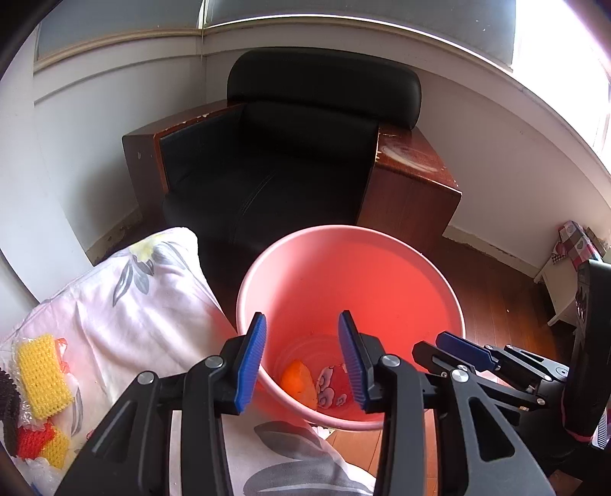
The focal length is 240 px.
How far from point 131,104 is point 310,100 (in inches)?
32.31

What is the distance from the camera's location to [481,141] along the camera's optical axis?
76.0cm

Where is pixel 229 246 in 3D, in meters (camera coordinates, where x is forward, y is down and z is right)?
(0.533, -0.030, -0.174)

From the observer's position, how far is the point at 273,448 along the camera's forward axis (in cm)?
13.7

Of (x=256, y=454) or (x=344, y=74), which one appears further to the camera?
(x=344, y=74)

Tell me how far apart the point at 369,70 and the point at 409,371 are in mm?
972

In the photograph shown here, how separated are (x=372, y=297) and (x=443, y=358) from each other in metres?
0.19

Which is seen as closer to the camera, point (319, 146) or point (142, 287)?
point (142, 287)

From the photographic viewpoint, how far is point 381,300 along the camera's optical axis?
31.5 cm

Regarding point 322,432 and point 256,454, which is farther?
point 322,432

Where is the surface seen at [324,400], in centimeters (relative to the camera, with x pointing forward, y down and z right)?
(31.7, 21.9, 3.2)

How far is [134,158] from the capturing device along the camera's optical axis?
52.6 centimetres

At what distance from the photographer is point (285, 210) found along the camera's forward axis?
572 millimetres

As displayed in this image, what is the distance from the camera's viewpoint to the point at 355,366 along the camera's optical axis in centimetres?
8.2

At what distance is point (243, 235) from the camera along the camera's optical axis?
1.730ft

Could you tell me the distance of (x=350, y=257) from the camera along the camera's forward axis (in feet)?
0.98

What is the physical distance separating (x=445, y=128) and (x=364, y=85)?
0.44 m

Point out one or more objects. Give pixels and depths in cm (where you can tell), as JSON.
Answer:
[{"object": "orange peel", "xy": [299, 383]}, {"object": "small white stool", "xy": [561, 282]}, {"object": "pink bin", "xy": [343, 267], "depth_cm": 30.5}, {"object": "floral bedsheet", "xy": [145, 305], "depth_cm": 21.4}]
